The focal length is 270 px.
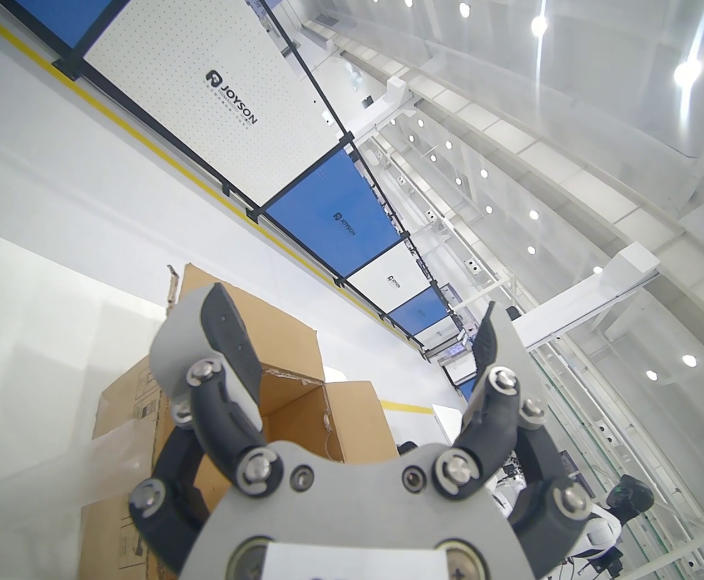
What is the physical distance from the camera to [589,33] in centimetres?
451.5

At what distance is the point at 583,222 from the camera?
6.822m

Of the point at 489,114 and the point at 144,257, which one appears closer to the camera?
the point at 144,257

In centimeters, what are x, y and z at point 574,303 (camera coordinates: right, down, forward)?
(558.6, 35.0, 636.1)

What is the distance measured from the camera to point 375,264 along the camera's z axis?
11.936ft

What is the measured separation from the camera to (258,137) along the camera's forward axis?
6.748 feet

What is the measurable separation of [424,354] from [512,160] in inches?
246.41

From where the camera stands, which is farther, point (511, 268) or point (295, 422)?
point (511, 268)

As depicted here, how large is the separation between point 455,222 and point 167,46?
8.246 metres

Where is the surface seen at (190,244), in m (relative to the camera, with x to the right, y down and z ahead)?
(-0.987, -0.279, 1.614)

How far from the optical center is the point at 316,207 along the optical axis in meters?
2.689

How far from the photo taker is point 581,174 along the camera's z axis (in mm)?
6492

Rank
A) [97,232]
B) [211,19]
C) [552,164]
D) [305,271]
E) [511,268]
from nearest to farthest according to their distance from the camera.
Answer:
[97,232] → [211,19] → [305,271] → [552,164] → [511,268]

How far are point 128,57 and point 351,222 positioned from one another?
210.4 cm

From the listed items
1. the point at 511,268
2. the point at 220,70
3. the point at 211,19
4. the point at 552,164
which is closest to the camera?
the point at 211,19

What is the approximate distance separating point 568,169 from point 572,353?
5.386m

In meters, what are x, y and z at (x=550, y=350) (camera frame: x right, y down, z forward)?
(6.198, 1.905, 7.974)

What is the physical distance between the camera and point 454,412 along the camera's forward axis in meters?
2.095

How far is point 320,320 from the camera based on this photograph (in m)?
2.632

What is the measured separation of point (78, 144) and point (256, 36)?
4.007ft

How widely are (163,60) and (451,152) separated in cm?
855.4

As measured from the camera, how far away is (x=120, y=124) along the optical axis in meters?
1.608

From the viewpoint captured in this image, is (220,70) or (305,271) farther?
(305,271)
